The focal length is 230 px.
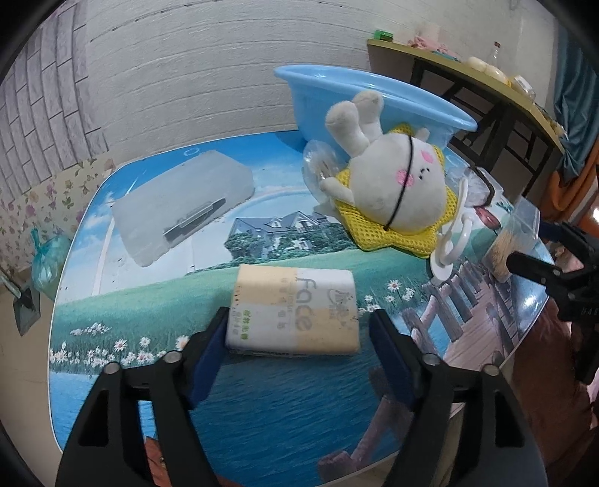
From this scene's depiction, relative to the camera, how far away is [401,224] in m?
0.151

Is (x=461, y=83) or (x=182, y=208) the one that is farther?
(x=461, y=83)

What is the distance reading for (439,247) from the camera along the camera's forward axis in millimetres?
156

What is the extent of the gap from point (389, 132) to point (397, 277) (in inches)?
4.68

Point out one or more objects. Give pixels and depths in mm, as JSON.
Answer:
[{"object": "tissue pack", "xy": [294, 309], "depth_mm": 106}, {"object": "blue basin", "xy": [399, 102], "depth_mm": 136}, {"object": "table", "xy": [300, 405], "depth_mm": 96}]

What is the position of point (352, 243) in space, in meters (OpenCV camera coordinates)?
(0.037, -0.005, 0.167)

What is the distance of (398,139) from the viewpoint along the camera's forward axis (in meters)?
0.137

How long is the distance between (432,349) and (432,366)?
2.53 inches

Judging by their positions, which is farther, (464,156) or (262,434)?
(464,156)

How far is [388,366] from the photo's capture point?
3.30 inches

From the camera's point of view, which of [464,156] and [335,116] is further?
[464,156]

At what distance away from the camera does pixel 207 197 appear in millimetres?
156

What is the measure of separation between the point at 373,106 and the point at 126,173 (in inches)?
11.62

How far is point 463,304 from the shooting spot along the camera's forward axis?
0.137 metres

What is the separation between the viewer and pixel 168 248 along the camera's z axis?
0.491 feet

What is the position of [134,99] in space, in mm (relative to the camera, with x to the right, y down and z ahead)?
(-490, -442, 427)

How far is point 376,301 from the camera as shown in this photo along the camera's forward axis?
0.137 metres
